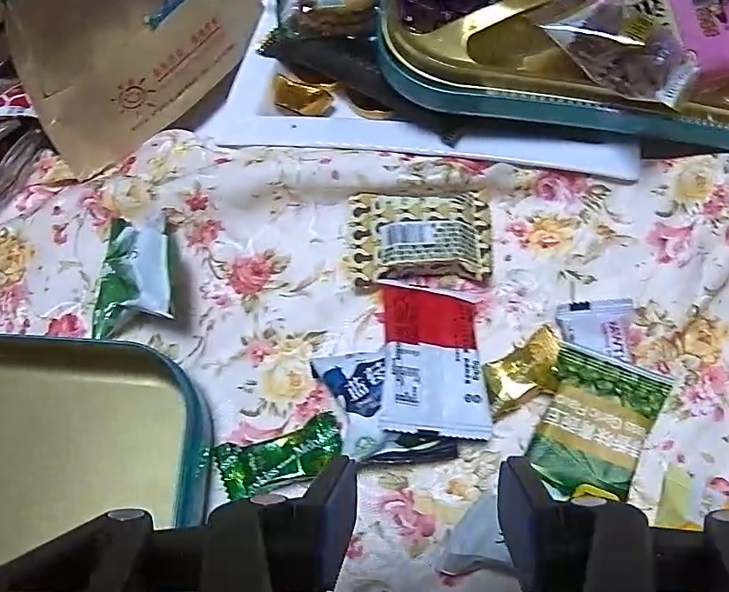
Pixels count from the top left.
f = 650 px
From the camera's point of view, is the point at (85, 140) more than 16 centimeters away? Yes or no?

yes

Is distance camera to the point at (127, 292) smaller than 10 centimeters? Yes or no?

no

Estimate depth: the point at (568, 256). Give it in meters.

Looks like 0.300 meters.

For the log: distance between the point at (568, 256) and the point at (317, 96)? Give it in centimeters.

Best guess: 15.4 centimeters.

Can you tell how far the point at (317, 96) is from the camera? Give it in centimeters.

I'd say 33.5 centimeters.

